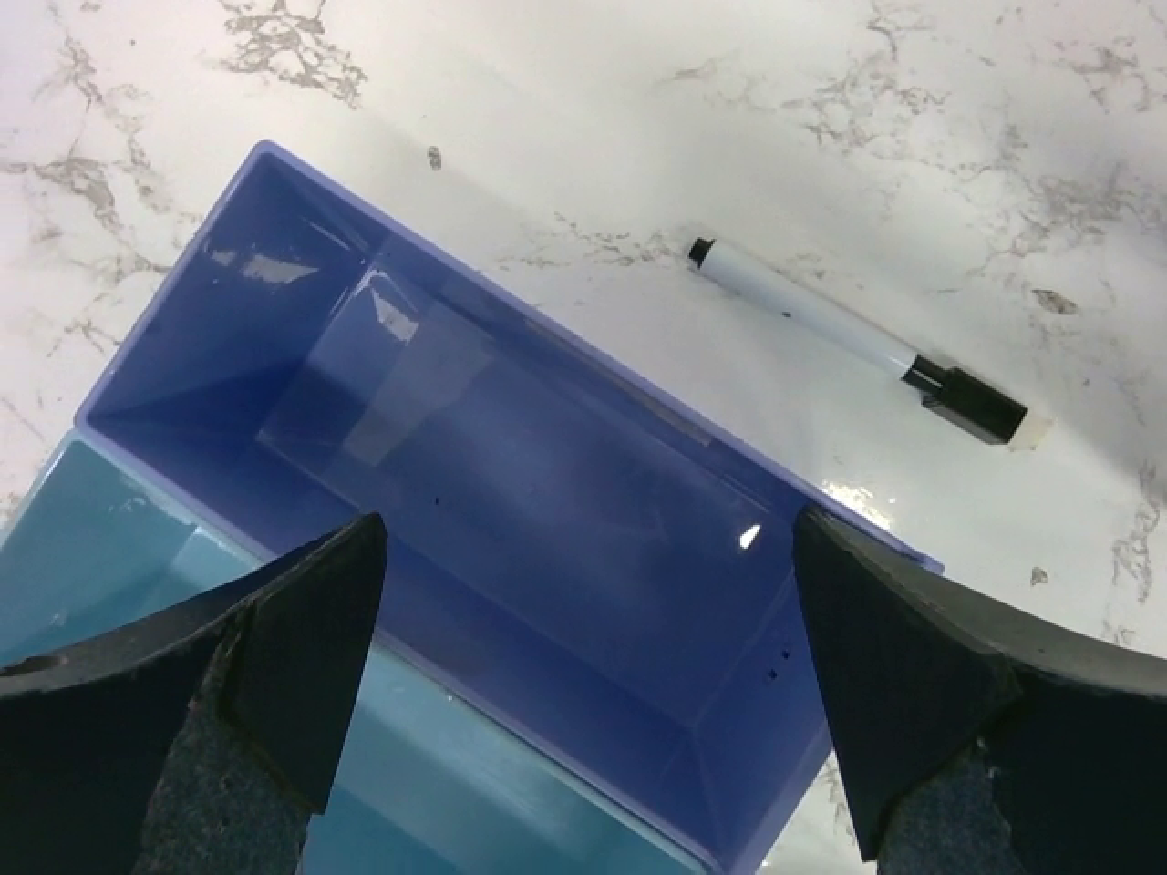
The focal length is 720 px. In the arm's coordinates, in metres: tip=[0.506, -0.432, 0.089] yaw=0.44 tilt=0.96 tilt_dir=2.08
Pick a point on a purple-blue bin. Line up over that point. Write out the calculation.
Purple-blue bin: at (589, 578)
Spot straight below the gripper: (609, 520)
Offset right in the image ≈ -0.006 m
Offset up in the image ≈ -0.017 m
Image right, in the arm's axes = (cos(yaw), sin(yaw)) = (cos(0.44), sin(0.44)) = (0.905, 0.426)
Image up, in the arm's axes = (-sin(yaw), cos(yaw)) = (-0.426, 0.905)
Move = offset right × image right + offset up × image up = -0.006 × (0.905, 0.426) + (-0.017) × (-0.426, 0.905) = (0.002, -0.018) m
Target = tip + move = (0.506, -0.432) + (0.002, -0.018) = (0.508, -0.450) m
Distance to move = √(0.002² + (-0.018)²) = 0.018 m
Lined up already (within 0.02 m)? 0.018 < 0.02, so yes
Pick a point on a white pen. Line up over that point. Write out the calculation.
White pen: at (954, 392)
Spot straight below the gripper: (609, 520)
Offset right in the image ≈ 0.098 m
Offset up in the image ≈ 0.036 m
Image right, in the arm's axes = (cos(yaw), sin(yaw)) = (cos(0.44), sin(0.44)) = (0.905, 0.426)
Image up, in the arm's axes = (-sin(yaw), cos(yaw)) = (-0.426, 0.905)
Move = offset right × image right + offset up × image up = 0.098 × (0.905, 0.426) + 0.036 × (-0.426, 0.905) = (0.073, 0.074) m
Target = tip + move = (0.506, -0.432) + (0.073, 0.074) = (0.579, -0.358) m
Distance to move = √(0.073² + 0.074²) = 0.104 m
Lined up already (within 0.02 m)? 0.104 ≥ 0.02, so no
